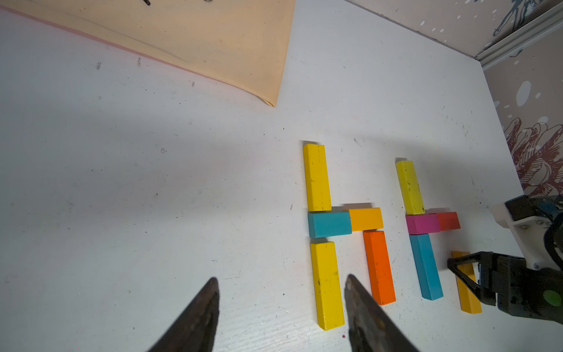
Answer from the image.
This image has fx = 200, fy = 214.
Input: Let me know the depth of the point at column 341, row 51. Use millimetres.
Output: 388 mm or so.
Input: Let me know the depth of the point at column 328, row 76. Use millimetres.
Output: 357 mm or so.
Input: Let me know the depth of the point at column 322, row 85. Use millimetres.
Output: 346 mm or so.
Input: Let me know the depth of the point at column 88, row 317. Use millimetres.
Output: 172 mm or so.
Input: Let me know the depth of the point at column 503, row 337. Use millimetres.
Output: 356 mm or so.
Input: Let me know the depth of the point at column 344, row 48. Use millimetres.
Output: 395 mm or so.
